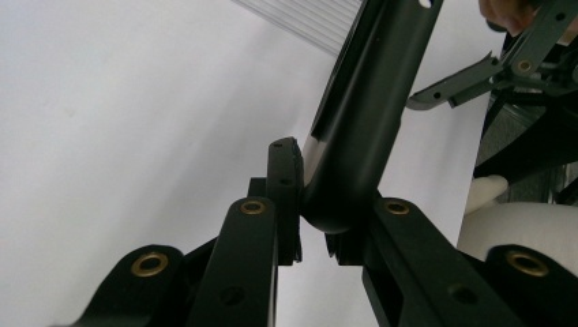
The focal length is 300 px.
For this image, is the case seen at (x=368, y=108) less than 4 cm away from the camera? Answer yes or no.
no
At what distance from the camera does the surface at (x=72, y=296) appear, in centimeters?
20.0 cm
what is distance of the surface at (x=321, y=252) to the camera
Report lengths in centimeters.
24.9 cm
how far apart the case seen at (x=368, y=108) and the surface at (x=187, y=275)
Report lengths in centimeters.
5.9 cm
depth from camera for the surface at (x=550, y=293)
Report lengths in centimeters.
5.3 cm
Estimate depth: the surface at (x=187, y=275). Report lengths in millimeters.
66 mm
